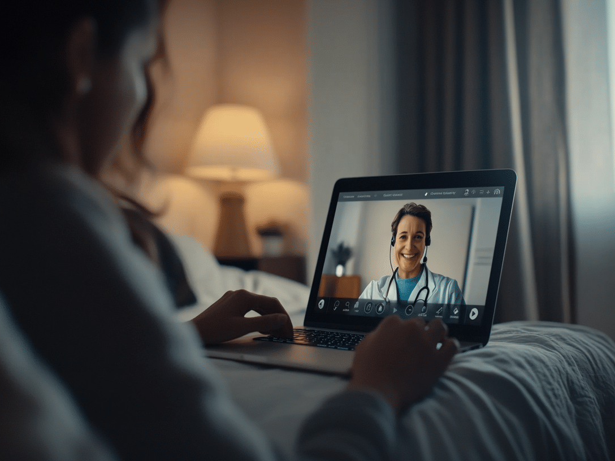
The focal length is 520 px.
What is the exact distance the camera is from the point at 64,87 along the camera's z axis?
318 millimetres

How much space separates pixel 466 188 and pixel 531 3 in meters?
2.03

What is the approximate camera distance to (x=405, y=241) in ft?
2.85

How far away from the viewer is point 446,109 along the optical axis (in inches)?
106

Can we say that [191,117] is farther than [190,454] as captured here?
Yes

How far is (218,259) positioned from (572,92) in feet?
6.22

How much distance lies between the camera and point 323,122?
307cm

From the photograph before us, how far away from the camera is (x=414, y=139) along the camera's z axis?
2812 millimetres

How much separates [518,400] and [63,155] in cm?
48

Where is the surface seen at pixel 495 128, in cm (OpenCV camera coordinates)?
(91, -49, 255)

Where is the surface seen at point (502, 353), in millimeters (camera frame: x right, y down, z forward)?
(231, 146, 624)

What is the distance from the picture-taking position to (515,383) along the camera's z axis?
0.55m

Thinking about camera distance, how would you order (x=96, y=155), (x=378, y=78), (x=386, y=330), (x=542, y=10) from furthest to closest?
(x=378, y=78) > (x=542, y=10) > (x=386, y=330) > (x=96, y=155)

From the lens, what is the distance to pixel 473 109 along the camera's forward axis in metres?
2.62

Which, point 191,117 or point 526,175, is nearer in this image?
point 526,175

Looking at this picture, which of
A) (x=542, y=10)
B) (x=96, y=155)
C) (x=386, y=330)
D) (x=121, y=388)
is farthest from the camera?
(x=542, y=10)

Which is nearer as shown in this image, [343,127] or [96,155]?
[96,155]

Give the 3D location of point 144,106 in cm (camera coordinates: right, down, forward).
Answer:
(-21, -16, 67)

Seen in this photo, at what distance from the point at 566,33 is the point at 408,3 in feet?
2.84

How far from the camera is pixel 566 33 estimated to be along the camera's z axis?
2.40m

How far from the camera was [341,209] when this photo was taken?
0.97m

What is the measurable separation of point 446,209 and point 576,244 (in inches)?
70.8

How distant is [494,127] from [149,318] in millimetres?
2526
